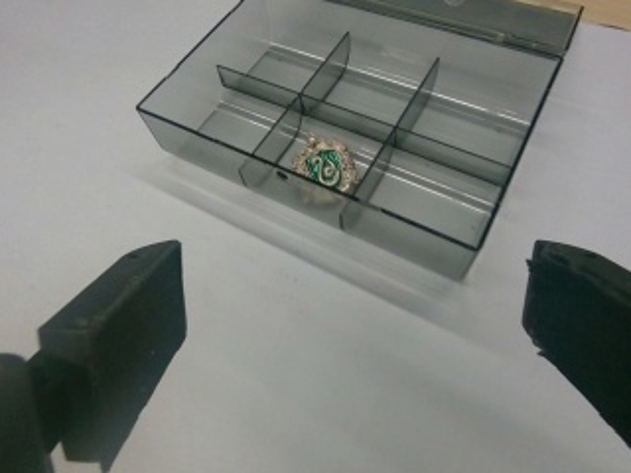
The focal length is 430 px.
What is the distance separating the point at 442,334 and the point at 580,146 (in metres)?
0.136

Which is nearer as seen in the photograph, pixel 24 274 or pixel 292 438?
pixel 292 438

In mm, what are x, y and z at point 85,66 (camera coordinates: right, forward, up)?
(-169, 312, 125)

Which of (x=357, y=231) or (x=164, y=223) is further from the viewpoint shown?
(x=164, y=223)

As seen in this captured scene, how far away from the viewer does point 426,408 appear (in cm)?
18.0

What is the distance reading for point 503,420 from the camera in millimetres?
175

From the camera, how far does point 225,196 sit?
0.243 meters

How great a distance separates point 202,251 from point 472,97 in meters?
0.182

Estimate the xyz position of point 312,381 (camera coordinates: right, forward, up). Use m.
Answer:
(-0.001, 0.189, -0.064)

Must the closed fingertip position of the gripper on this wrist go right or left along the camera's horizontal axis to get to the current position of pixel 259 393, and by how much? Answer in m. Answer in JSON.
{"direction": "left", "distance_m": 0.033}

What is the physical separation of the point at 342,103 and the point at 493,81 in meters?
0.090

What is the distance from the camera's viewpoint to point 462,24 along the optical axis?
0.231 metres

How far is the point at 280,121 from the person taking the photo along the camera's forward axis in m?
0.232

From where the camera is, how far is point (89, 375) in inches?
2.44

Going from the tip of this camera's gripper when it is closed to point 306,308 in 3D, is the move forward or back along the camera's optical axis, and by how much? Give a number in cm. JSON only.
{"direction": "forward", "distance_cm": 9.4}

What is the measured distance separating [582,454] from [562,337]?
0.120 metres

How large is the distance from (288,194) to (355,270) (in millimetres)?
51

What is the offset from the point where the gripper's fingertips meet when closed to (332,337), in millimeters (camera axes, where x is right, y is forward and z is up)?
(-1, 85, -40)

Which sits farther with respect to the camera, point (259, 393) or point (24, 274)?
point (24, 274)

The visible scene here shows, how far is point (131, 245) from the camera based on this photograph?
233 millimetres

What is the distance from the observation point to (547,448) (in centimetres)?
16.9

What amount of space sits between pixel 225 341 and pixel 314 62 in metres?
0.192

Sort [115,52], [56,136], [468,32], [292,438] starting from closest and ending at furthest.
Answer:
[292,438]
[468,32]
[56,136]
[115,52]

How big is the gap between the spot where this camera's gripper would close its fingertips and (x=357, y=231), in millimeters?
101

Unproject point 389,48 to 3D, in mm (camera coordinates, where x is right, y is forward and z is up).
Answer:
(47, 272, 120)

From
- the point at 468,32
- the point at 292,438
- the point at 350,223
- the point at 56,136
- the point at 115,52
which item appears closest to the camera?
the point at 292,438

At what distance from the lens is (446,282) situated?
0.675 feet
